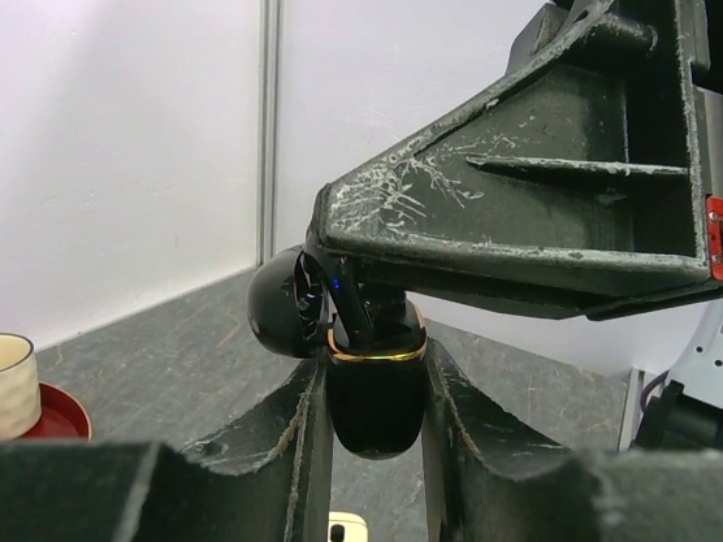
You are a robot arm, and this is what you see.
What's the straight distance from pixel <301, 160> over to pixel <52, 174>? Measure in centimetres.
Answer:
42.8cm
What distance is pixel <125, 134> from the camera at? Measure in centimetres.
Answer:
75.7cm
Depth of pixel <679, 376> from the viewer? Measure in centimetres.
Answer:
44.5cm
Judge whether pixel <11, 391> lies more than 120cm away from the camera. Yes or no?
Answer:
no
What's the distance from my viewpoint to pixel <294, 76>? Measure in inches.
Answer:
37.2in
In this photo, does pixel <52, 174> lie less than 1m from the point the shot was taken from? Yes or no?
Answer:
yes
